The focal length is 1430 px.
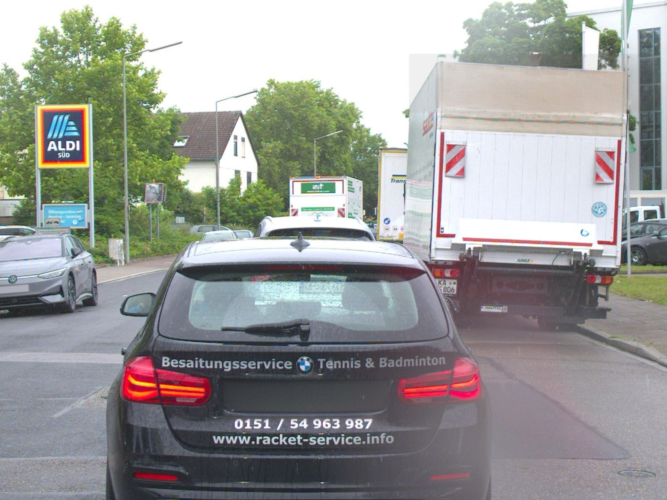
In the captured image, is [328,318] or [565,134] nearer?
[328,318]

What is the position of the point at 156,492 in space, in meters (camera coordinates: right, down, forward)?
(-0.72, 0.98, 5.79)

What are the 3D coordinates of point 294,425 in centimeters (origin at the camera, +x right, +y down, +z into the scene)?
(-16, 72, 590)

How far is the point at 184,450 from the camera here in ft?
19.0

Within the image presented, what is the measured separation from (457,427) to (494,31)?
70.4 m

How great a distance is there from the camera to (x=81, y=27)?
221ft

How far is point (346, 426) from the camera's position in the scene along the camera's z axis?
5915 mm

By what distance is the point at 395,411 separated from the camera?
585 centimetres

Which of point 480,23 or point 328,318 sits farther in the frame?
point 480,23

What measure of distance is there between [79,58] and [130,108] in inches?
131

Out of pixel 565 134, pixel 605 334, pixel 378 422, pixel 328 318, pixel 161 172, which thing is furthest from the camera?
pixel 161 172

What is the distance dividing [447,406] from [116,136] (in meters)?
61.8

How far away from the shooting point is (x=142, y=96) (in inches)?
2579

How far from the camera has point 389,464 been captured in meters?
5.79

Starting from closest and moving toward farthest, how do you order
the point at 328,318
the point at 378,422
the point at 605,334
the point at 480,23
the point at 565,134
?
the point at 378,422
the point at 328,318
the point at 565,134
the point at 605,334
the point at 480,23

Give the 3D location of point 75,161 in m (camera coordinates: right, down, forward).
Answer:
(-10.10, -3.45, 55.82)

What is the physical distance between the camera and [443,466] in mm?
5828

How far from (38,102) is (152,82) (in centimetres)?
569

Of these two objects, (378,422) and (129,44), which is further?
(129,44)

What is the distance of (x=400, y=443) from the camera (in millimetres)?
5814

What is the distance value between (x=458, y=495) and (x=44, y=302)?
21.1 meters

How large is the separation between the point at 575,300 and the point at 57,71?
5188 centimetres

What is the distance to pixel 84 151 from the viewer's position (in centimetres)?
5585
